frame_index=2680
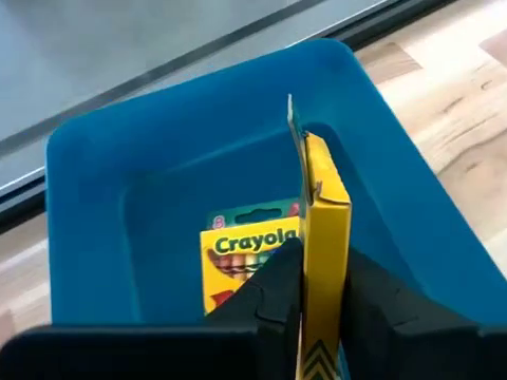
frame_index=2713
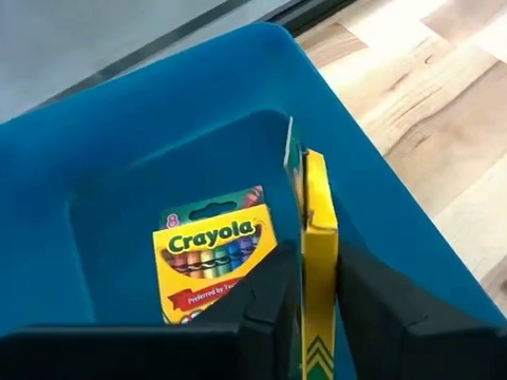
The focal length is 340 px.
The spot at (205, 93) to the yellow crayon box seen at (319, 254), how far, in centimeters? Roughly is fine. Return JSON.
{"value_cm": 17}
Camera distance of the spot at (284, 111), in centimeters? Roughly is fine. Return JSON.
{"value_cm": 26}
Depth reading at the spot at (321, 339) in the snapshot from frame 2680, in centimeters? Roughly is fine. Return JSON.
{"value_cm": 8}
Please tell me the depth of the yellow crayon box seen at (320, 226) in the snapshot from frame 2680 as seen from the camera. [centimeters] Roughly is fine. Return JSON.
{"value_cm": 8}
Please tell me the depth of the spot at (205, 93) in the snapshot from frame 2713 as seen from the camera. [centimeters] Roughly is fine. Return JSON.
{"value_cm": 23}
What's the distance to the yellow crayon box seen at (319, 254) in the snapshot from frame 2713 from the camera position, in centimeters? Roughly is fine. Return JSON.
{"value_cm": 9}
